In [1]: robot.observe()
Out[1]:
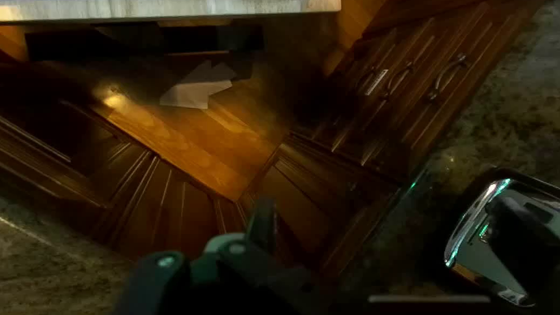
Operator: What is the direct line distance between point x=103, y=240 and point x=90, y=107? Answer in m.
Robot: 0.92 metres
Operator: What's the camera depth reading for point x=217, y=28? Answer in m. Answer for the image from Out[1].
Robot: 1.29 metres
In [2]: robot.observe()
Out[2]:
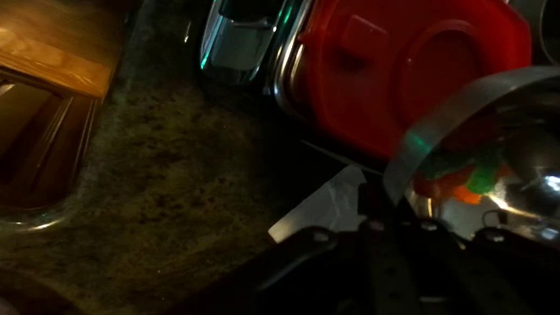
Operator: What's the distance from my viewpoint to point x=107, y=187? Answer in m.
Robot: 0.43 metres
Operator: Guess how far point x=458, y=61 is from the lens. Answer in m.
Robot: 0.30 metres
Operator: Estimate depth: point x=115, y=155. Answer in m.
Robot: 0.42 metres
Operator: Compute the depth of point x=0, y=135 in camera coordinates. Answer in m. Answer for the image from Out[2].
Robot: 0.65 metres
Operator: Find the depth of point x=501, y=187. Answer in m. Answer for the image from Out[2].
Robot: 0.18 metres
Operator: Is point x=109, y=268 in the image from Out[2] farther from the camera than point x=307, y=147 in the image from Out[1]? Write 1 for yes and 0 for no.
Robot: 0
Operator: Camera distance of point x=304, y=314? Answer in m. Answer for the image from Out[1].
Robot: 0.08 metres
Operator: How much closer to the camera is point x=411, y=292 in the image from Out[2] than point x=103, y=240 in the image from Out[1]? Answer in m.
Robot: 0.42 metres
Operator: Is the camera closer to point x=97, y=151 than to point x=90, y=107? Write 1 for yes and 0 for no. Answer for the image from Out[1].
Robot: 1
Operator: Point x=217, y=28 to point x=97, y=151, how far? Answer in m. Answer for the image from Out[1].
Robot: 0.60 metres
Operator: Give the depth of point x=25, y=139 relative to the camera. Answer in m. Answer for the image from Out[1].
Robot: 0.67 metres
